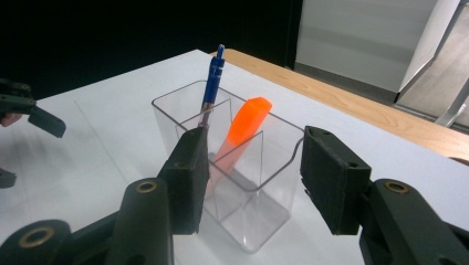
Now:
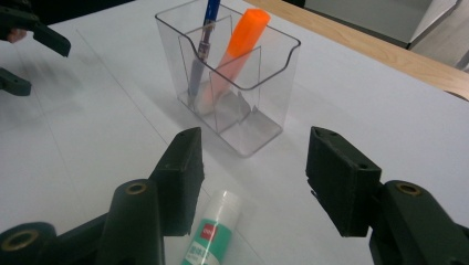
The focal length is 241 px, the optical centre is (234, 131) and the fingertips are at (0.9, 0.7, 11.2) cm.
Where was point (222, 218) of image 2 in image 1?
out of view
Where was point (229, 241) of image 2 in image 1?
out of view
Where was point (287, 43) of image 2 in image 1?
[291, 132]
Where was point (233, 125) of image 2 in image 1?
[236, 210]
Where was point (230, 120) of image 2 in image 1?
[232, 205]
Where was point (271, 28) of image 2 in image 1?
[273, 115]
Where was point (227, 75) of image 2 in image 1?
[225, 167]
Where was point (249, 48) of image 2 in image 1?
[250, 135]
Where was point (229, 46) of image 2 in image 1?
[229, 134]
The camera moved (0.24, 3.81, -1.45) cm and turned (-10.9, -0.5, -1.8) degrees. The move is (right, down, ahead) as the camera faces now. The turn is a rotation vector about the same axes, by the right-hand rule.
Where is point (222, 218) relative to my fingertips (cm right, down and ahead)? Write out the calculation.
In image 1: out of view, so can't triangulate
Depth ~ 17.3 cm
Right of the camera = (x - centre x) * depth / focal length = (222 - 234) * 17.3 / 241 = -0.9 cm
Down from the camera = (y - centre y) * depth / focal length = (218 - 131) * 17.3 / 241 = 6.2 cm
Offset = (right, down, depth) - fingertips = (-0.9, 6.2, 17.3) - (0.9, 0.7, 11.2) = (-1.8, 5.5, 6.1) cm
If I closed now, would that point be between the fingertips? no
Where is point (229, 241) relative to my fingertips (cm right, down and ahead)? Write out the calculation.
In image 1: out of view, so can't triangulate
Depth ~ 17.3 cm
Right of the camera = (x - centre x) * depth / focal length = (229 - 234) * 17.3 / 241 = -0.4 cm
Down from the camera = (y - centre y) * depth / focal length = (241 - 131) * 17.3 / 241 = 7.9 cm
Offset = (right, down, depth) - fingertips = (-0.4, 7.9, 17.3) - (0.9, 0.7, 11.2) = (-1.3, 7.2, 6.1) cm
If I closed now, would that point be between the fingertips? no
